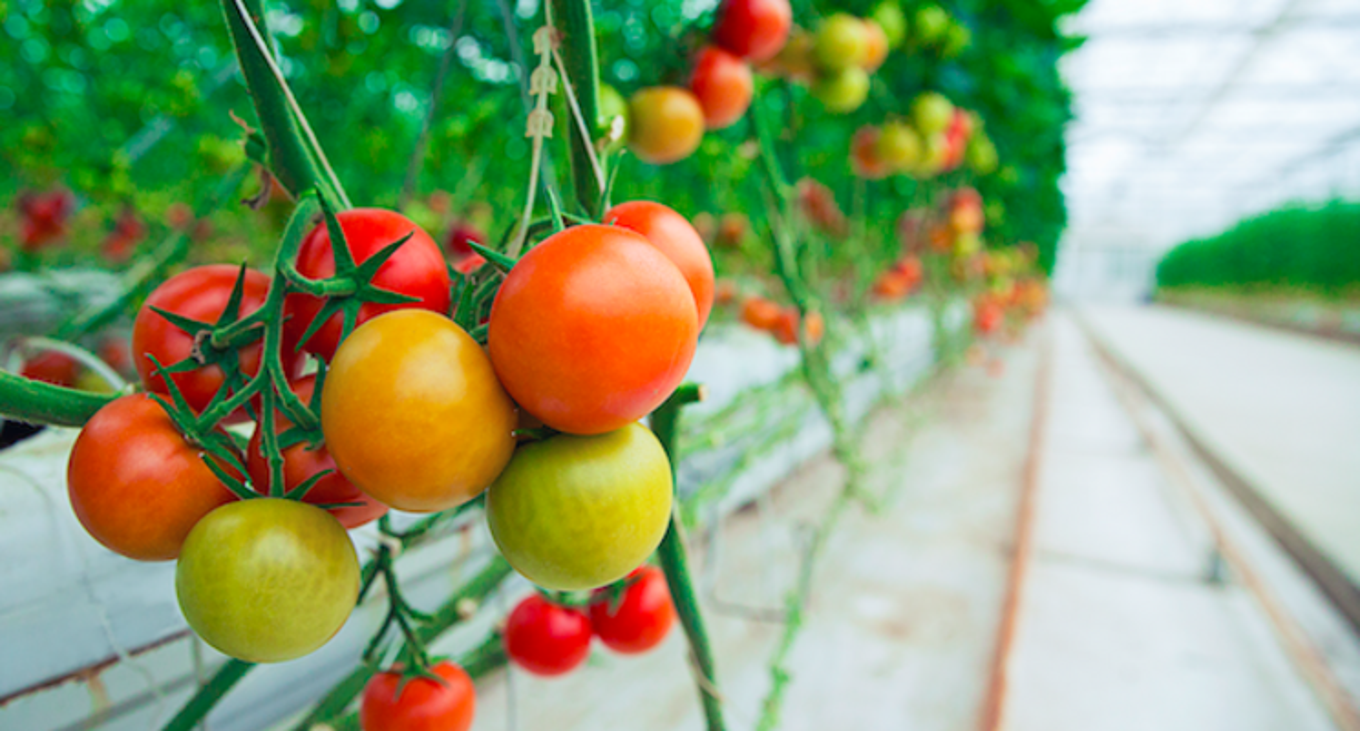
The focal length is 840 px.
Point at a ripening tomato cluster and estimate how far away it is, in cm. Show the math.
Pixel: (403, 421)
Opposite edges: (74, 508), (704, 322)
Size in pixels = √((704 - 74)² + (508 - 322)²) = 657 px
Actual size ≈ 19.3 cm
Distance from the camera = focal length × actual size / size in pixels = 840 × 19.3 / 657 = 24.7 cm
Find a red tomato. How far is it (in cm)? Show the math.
Pixel: (593, 329)
Opposite edges: (516, 401), (669, 260)
Size in pixels = √((669 - 516)² + (401 - 260)²) = 208 px
Actual size ≈ 5.8 cm
Distance from the camera = focal length × actual size / size in pixels = 840 × 5.8 / 208 = 23.4 cm
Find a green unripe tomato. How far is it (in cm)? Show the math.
Pixel: (582, 507)
Opposite edges: (496, 543), (669, 470)
Size in pixels = √((669 - 496)² + (543 - 470)²) = 188 px
Actual size ≈ 5.8 cm
Distance from the camera = focal length × actual size / size in pixels = 840 × 5.8 / 188 = 25.9 cm
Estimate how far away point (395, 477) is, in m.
0.231
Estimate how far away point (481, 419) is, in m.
0.239
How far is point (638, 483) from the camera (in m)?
0.261
